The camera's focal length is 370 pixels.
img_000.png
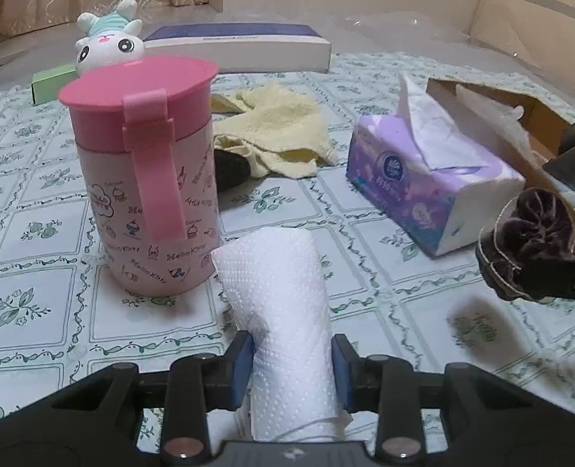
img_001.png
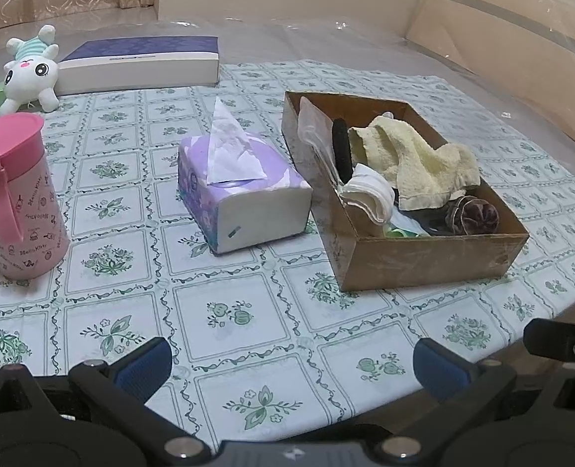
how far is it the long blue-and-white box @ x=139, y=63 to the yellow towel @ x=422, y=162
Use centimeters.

Approximately 56.0 cm.

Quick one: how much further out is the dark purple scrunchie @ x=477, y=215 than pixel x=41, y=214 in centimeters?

The dark purple scrunchie @ x=477, y=215 is 10.1 cm farther back.

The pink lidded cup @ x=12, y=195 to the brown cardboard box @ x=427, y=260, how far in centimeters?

About 37.4 cm.

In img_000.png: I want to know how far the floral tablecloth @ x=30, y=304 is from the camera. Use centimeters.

I'd estimate 21.3 cm.

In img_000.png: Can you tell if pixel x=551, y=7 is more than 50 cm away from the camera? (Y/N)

Y

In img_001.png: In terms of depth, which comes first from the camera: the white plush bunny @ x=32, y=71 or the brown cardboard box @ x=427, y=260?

The brown cardboard box sits closer.

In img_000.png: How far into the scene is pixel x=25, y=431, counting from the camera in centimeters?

The depth is 5.3 cm.

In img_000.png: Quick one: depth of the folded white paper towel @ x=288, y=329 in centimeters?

14.4 cm.

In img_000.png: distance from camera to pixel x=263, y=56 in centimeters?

About 60.0 cm.

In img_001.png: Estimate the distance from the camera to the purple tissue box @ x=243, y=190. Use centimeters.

I'd estimate 32.2 cm.

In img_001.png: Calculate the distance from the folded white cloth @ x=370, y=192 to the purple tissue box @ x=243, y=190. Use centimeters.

approx 11.1 cm

